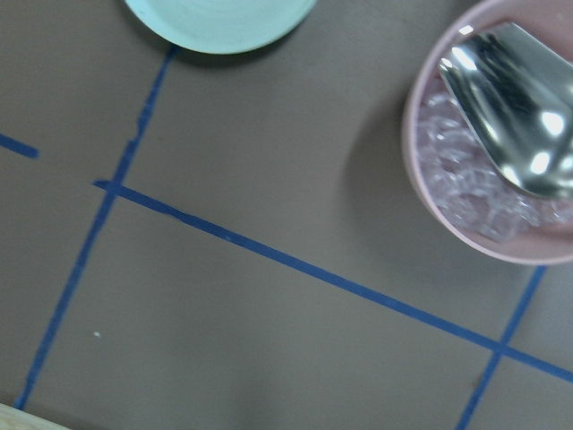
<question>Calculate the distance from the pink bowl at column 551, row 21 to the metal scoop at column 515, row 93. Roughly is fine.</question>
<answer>3 inches</answer>
